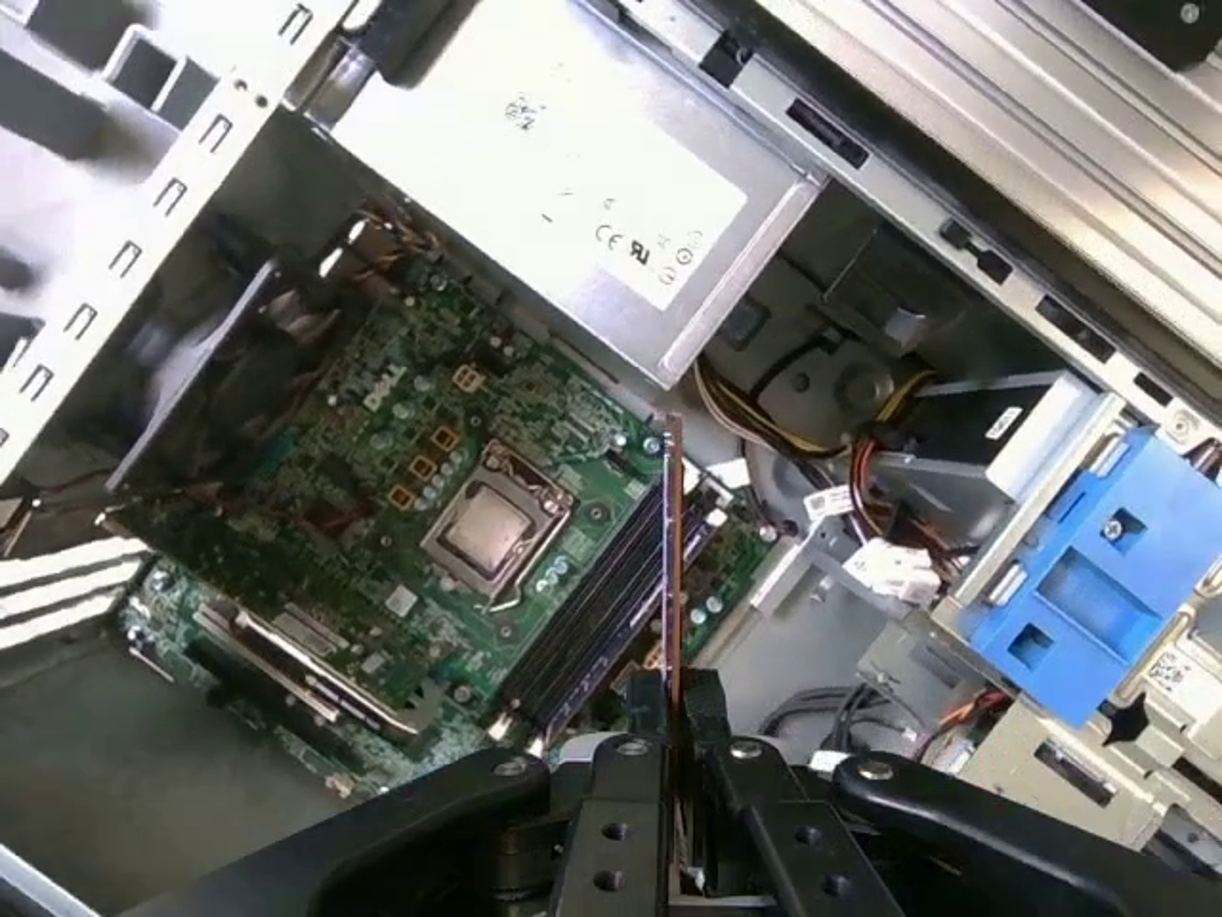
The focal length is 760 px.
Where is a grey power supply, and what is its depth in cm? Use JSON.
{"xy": [556, 172], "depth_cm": 22.7}
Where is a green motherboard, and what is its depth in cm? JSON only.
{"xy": [365, 469], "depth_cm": 37.7}
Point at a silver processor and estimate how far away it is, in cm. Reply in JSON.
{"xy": [499, 533], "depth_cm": 37.3}
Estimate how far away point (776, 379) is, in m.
0.381
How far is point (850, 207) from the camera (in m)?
0.232
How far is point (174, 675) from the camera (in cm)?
38.2
